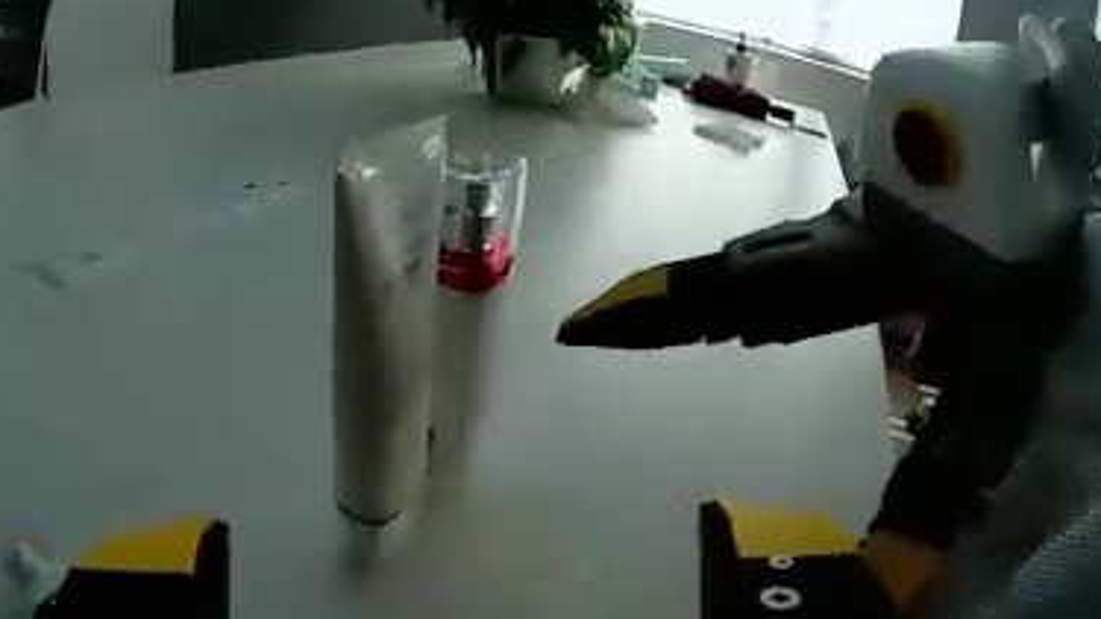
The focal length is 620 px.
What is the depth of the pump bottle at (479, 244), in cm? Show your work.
Physical span ≈ 5.1 cm
Edge pixels: (476, 293), (485, 161)
Apparent span = √((485 − 476)² + (293 − 161)²) = 132 px
Distance = focal length × physical span ÷ apparent span = 620 × 5.1 ÷ 132 = 24.0 cm
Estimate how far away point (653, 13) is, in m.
2.366
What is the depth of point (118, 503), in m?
0.243
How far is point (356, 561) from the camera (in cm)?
24.1
